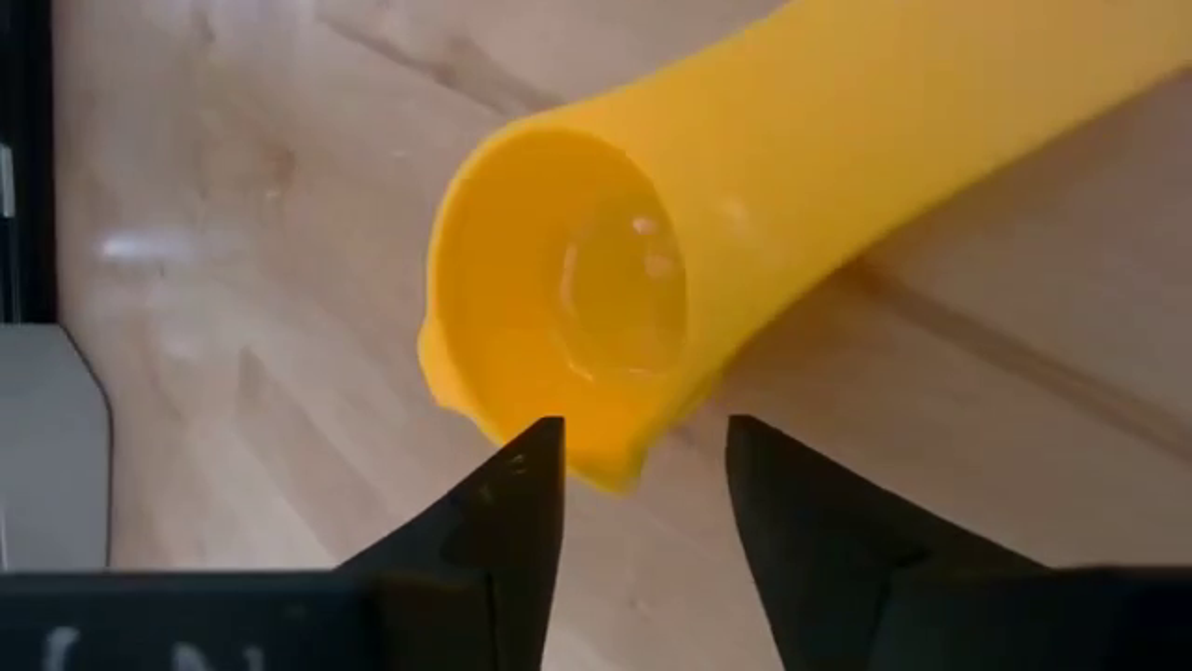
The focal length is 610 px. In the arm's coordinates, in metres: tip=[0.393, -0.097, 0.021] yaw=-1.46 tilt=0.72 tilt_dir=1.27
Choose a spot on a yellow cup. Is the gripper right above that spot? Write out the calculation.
Yellow cup: pixel (639, 241)
Spot straight below the gripper: (656, 446)
Offset right in the picture ≈ -0.013 m
Offset up in the picture ≈ 0.039 m
Picture right, in the arm's axes = (cos(yaw), sin(yaw)) = (cos(-1.46), sin(-1.46)) = (0.111, -0.994)
Picture up, in the arm's axes = (-sin(yaw), cos(yaw)) = (0.994, 0.111)
Move = offset right · picture right + offset up · picture up = -0.013 · (0.111, -0.994) + 0.039 · (0.994, 0.111) = (0.037, 0.017) m
New position = tip + move = (0.393, -0.097) + (0.037, 0.017) = (0.430, -0.080) m
Length of the move = √(0.037² + 0.017²) = 0.041 m
Lined up (within 0.02 m)? 0.041 ≥ 0.02, so no
